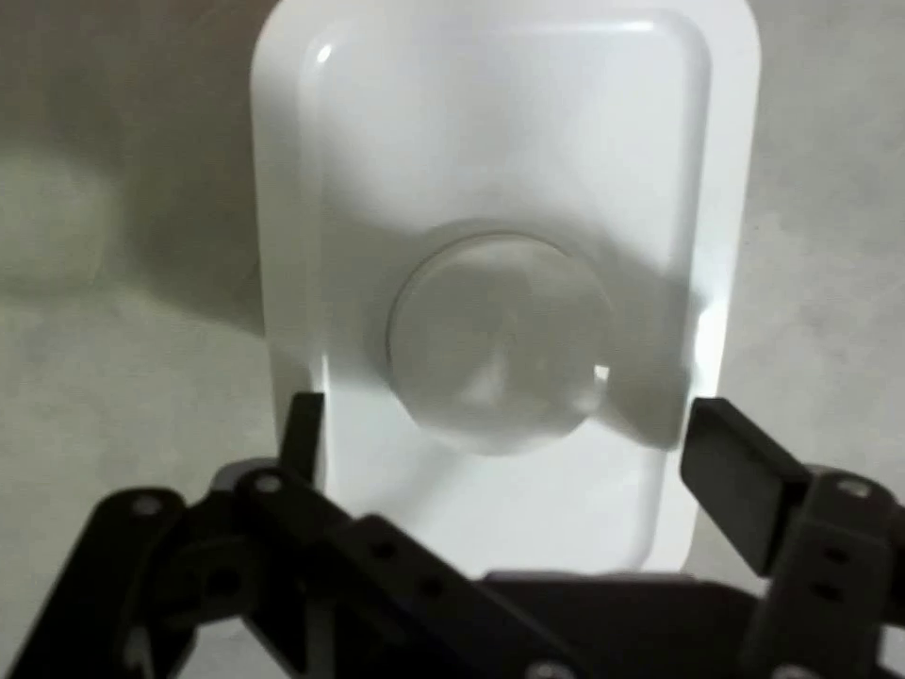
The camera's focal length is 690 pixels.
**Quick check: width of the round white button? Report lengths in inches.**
Around 2 in.

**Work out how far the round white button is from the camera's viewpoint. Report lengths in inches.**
Around 6 in.

